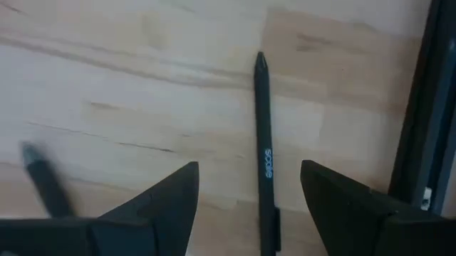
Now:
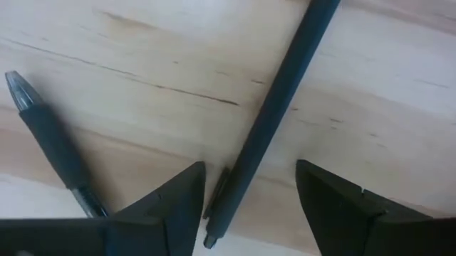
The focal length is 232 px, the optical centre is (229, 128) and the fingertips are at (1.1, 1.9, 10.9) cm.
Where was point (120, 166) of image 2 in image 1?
[91, 203]
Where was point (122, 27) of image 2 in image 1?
[97, 109]
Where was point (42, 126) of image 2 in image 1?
[39, 174]
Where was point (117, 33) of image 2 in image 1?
[95, 113]
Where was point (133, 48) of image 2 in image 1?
[103, 120]
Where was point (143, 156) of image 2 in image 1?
[109, 192]
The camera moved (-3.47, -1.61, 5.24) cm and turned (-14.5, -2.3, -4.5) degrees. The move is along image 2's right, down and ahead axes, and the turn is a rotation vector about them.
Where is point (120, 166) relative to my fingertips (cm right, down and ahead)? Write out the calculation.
In image 1: (91, 203)
Lens distortion: small
With the camera's turn undone = (91, 203) rotated by (14.5, 2.3, 4.5) degrees = (106, 131)
Parallax in y = 131 - 166 = -35 px
Pixels from centre = 131 - 128 = 3 px
Depth = (focal length * move down - pixels from centre * move ahead) / parallax = (232 * (-1.61) - 3 * 5.24) / (-35) = (-373.52 - 15.72) / (-35) = -389.24 / (-35) = 11.1 cm
Right of the camera = (x - centre x) * depth / focal length = (120 - 229) * 11.1 / 232 = -5.2 cm
Down from the camera = (y - centre y) * depth / focal length = (166 - 128) * 11.1 / 232 = 1.8 cm
Offset = (right, down, depth) - fingertips = (-5.2, 1.8, 11.1) - (1.1, 1.9, 10.9) = (-6.3, -0.1, 0.2) cm
Would closing now pinch that exact spot? no
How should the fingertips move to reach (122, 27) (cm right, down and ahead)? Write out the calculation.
In image 1: (97, 109)
Lens distortion: small
With the camera's turn undone = (97, 109) rotated by (14.5, 2.3, 4.5) degrees = (106, 38)
Parallax in x = 106 - 122 = -16 px
Pixels from centre = 106 - 229 = -123 px
Depth = (focal length * move right - pixels from centre * move ahead) / parallax = (232 * (-3.47) - (-123) * 5.24) / (-16) = (-805.04 - (-644.52)) / (-16) = -160.52 / (-16) = 10.0 cm
Right of the camera = (x - centre x) * depth / focal length = (122 - 229) * 10.0 / 232 = -4.6 cm
Down from the camera = (y - centre y) * depth / focal length = (27 - 128) * 10.0 / 232 = -4.4 cm
Offset = (right, down, depth) - fingertips = (-4.6, -4.4, 10.0) - (1.1, 1.9, 10.9) = (-5.7, -6.3, -0.9) cm
Would closing now pinch that exact spot? no
